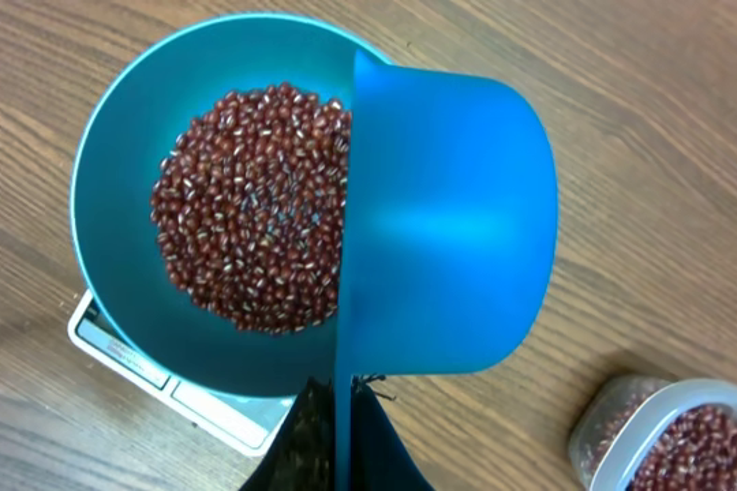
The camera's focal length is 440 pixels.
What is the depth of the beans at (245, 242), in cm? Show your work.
True span ≈ 12.9 cm
Edge pixels: (239, 329), (256, 90)
Span in pixels = sqrt((256 - 239)^2 + (329 - 90)^2) = 240 px
Distance from the camera = focal length * true span / span in pixels = 440 * 12.9 / 240 = 23.6 cm
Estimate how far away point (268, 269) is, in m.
0.240
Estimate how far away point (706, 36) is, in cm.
29.1
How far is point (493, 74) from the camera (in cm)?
28.9
